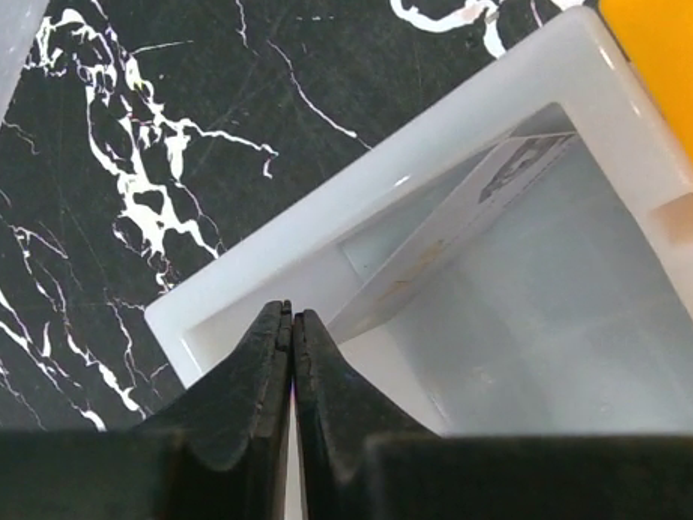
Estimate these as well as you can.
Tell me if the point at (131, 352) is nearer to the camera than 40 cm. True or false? true
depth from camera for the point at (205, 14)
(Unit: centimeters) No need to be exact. 22
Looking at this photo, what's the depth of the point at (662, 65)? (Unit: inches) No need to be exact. 4
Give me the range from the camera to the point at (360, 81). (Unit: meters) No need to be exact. 0.20
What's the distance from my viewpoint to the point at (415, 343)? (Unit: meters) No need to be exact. 0.21
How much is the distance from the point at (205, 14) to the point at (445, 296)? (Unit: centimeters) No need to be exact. 13
